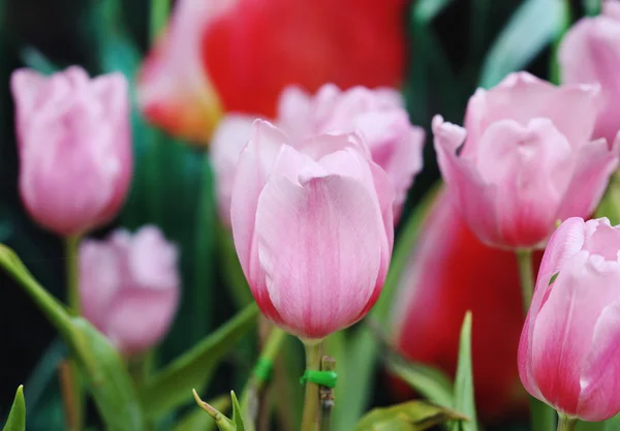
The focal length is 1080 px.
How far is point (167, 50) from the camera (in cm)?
51.3
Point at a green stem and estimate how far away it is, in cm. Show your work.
Pixel: (261, 371)
Edge pixels: (246, 426), (279, 328)
Span in the image = √((279 - 246)² + (426 - 328)²) = 103 px
Actual span ≈ 3.6 cm
Depth = focal length × actual span / span in the image = 1080 × 3.6 / 103 = 37.7 cm
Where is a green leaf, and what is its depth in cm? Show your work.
Pixel: (194, 366)
Edge pixels: (145, 410), (257, 308)
Span in the image = √((257 - 145)² + (410 - 308)²) = 151 px
Actual span ≈ 5.7 cm
Depth = focal length × actual span / span in the image = 1080 × 5.7 / 151 = 40.8 cm
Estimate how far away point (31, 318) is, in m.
0.513
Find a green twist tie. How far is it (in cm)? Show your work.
Pixel: (320, 377)
Edge pixels: (302, 376), (337, 379)
Span in the image = √((337 - 302)² + (379 - 376)²) = 35 px
Actual span ≈ 1.1 cm
Depth = focal length × actual span / span in the image = 1080 × 1.1 / 35 = 33.9 cm
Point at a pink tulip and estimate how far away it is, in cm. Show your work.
Pixel: (311, 227)
Edge pixels: (280, 130), (328, 333)
Span in the image = √((328 - 280)² + (333 - 130)²) = 209 px
Actual span ≈ 6.0 cm
Depth = focal length × actual span / span in the image = 1080 × 6.0 / 209 = 31.0 cm
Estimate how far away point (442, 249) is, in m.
0.493
